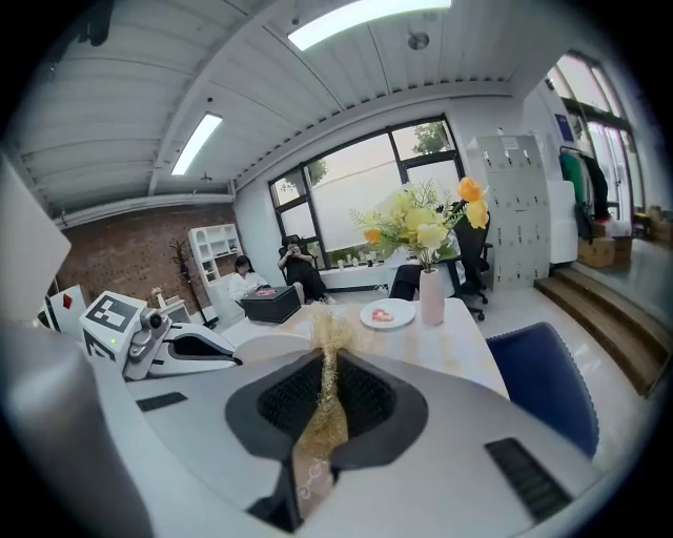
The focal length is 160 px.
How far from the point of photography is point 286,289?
578 millimetres

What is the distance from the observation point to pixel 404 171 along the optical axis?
83.30 inches

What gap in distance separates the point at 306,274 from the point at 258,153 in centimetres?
240.1

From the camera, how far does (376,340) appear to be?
336mm

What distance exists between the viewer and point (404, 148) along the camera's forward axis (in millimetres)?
2008

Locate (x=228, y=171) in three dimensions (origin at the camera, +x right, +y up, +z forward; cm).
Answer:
(-203.1, 197.2, 249.4)

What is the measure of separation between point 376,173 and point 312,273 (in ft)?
6.365

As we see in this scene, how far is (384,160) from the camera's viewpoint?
219.3cm

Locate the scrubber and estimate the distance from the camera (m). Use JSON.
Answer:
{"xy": [323, 405], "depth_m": 0.092}

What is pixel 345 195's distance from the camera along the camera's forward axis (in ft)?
8.599

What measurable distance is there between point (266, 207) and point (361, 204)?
1.893m

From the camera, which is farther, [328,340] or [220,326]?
[220,326]

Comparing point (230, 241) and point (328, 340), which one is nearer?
point (328, 340)

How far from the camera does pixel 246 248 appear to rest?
11.421 feet

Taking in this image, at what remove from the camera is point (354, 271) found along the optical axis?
2685mm

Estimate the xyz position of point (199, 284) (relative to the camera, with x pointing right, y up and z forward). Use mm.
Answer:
(-2558, -240, 2535)

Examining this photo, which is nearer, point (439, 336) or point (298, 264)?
point (439, 336)

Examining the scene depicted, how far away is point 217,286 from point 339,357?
3159mm

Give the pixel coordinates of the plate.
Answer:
[253, 347]
